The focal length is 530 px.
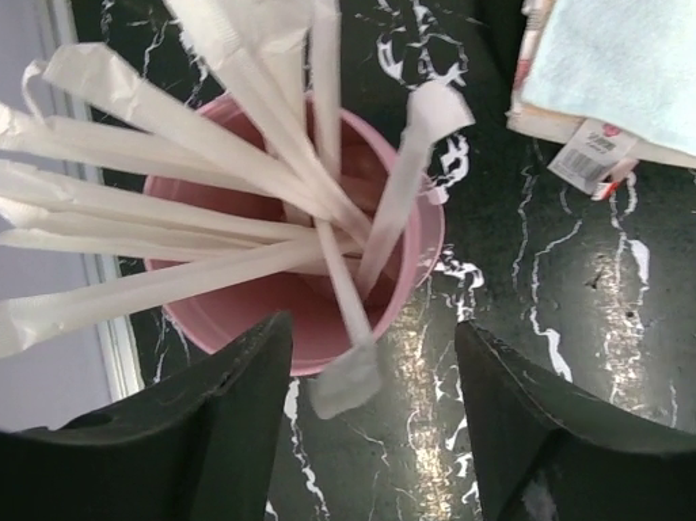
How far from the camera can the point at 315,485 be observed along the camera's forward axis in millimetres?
367

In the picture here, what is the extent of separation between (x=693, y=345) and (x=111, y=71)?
32.8cm

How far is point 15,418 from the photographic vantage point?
1.185 ft

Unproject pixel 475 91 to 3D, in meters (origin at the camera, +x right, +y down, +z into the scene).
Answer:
(0.078, -0.104, 0.320)

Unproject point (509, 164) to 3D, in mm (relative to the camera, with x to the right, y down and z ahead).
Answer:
(99, -59, 318)

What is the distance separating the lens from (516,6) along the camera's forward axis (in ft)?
0.94

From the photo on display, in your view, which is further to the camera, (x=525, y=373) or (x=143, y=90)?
(x=143, y=90)

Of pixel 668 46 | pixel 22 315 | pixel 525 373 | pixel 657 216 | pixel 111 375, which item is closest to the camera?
pixel 525 373

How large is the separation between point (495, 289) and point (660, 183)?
0.11 meters

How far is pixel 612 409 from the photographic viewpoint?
82mm

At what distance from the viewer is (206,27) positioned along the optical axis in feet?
0.46

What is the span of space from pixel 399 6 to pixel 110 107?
0.23 m

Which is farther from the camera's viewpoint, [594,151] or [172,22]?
[172,22]

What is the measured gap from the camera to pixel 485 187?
323 mm

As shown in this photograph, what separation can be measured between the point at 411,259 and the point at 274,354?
0.244 ft

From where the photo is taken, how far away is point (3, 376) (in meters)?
0.36

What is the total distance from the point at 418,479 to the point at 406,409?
4.9cm

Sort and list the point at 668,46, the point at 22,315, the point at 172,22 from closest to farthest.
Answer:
the point at 22,315, the point at 668,46, the point at 172,22

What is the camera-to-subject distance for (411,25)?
1.068 ft

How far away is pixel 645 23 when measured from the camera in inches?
10.39

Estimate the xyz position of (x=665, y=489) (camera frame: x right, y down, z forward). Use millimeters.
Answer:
(29, 21, 46)

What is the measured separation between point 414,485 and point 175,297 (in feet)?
0.78

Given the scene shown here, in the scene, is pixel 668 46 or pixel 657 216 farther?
pixel 657 216
